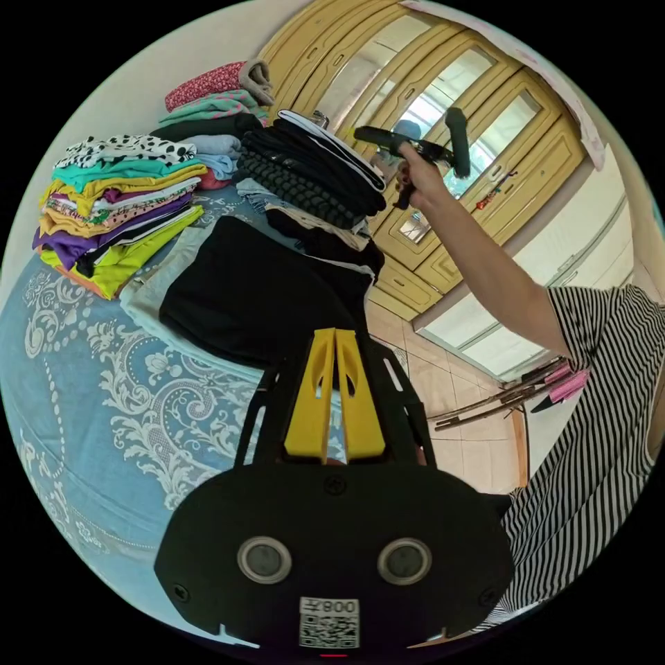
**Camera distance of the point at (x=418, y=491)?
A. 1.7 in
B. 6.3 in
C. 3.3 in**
A. 1.7 in

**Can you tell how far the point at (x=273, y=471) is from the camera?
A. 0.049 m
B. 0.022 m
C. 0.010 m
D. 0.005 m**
A. 0.049 m

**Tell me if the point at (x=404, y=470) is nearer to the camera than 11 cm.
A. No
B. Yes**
B. Yes

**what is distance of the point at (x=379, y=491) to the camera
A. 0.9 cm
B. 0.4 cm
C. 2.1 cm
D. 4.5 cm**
D. 4.5 cm

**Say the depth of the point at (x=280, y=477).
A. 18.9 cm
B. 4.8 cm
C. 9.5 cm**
B. 4.8 cm

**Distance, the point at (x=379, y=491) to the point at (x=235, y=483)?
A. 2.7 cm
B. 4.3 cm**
B. 4.3 cm

